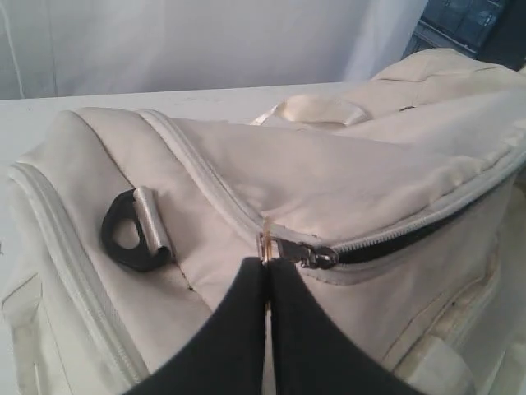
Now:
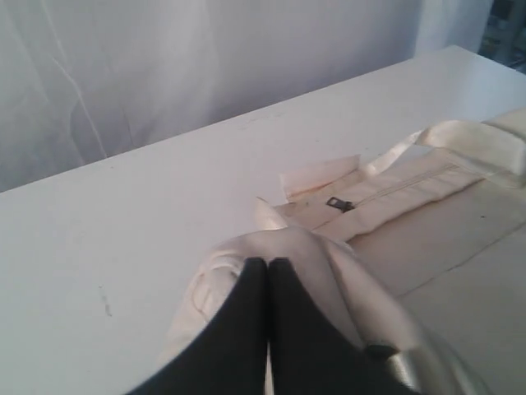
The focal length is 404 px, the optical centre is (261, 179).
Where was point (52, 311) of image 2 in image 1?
out of view
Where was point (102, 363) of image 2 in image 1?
out of view
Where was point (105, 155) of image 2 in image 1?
[22, 98]
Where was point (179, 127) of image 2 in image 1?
[110, 88]
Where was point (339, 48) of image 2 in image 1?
[282, 53]
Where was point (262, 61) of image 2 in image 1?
[208, 44]
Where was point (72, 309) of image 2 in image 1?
out of view
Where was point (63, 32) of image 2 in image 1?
out of view
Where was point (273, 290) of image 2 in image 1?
on the gripper
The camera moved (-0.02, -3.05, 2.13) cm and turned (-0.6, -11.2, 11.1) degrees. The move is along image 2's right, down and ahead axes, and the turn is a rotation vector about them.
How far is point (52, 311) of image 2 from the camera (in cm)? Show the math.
Same point in image 1: out of view, so can't triangulate
Estimated depth: about 41.8 cm
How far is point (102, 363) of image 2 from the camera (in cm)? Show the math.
Same point in image 1: out of view, so can't triangulate
Estimated depth: about 36.2 cm
